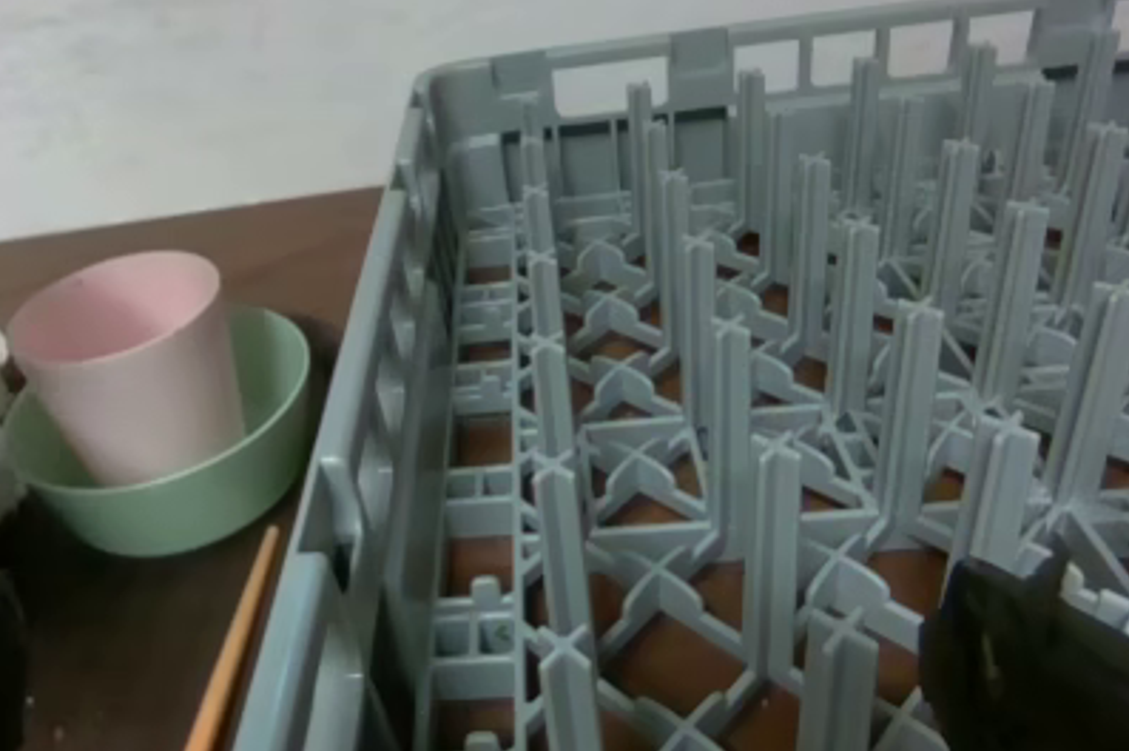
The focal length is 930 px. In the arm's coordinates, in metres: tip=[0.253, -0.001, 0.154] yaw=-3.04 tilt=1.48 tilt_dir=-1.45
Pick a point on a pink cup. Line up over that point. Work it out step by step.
Pink cup: at (163, 388)
Going straight down, the gripper lands: below the picture
Error right in the picture ~ -0.117 m
Error up in the picture ~ 0.189 m
Picture right, in the arm's axes = (cos(yaw), sin(yaw)) = (cos(-3.04), sin(-3.04)) = (-0.995, -0.101)
Picture up, in the arm's axes = (-sin(yaw), cos(yaw)) = (0.101, -0.995)
Move = error right * picture right + error up * picture up = -0.117 * (-0.995, -0.101) + 0.189 * (0.101, -0.995) = (0.136, -0.176) m
Goal = tip + move = (0.253, -0.001) + (0.136, -0.176) = (0.389, -0.177) m
Length of the move = sqrt(0.136**2 + (-0.176)**2) = 0.222 m
Lined up before moving (within 0.02 m)? 0.222 >= 0.02, so no
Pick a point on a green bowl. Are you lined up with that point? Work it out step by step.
Green bowl: at (163, 516)
Going straight down, the gripper lands: below the picture
Error right in the picture ~ -0.127 m
Error up in the picture ~ 0.173 m
Picture right, in the arm's axes = (cos(yaw), sin(yaw)) = (cos(-3.04), sin(-3.04)) = (-0.995, -0.101)
Picture up, in the arm's axes = (-sin(yaw), cos(yaw)) = (0.101, -0.995)
Move = error right * picture right + error up * picture up = -0.127 * (-0.995, -0.101) + 0.173 * (0.101, -0.995) = (0.144, -0.159) m
Goal = tip + move = (0.253, -0.001) + (0.144, -0.159) = (0.397, -0.160) m
Length of the move = sqrt(0.144**2 + (-0.159)**2) = 0.215 m
Lined up (within 0.02 m)? 0.215 >= 0.02, so no
